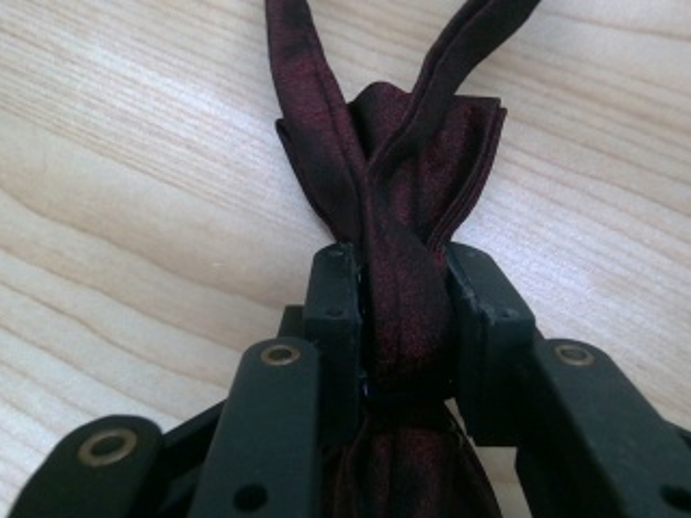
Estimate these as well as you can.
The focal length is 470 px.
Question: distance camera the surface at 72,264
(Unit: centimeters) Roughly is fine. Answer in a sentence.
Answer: In camera coordinates, the surface at 72,264 has a depth of 12 centimeters.

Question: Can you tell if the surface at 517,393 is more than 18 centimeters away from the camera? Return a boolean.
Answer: False

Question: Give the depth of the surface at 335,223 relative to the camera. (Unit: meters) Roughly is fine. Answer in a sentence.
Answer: From the viewpoint of this photo, the surface at 335,223 is 0.09 meters away.

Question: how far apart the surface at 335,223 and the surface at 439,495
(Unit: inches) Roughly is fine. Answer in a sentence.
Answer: Taking depth into account, the surface at 335,223 and the surface at 439,495 are 2 inches apart.

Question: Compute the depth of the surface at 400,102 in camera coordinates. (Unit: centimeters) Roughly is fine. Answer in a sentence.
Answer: The surface at 400,102 is at a depth of 9 centimeters.

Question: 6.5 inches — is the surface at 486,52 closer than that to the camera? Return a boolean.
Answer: True

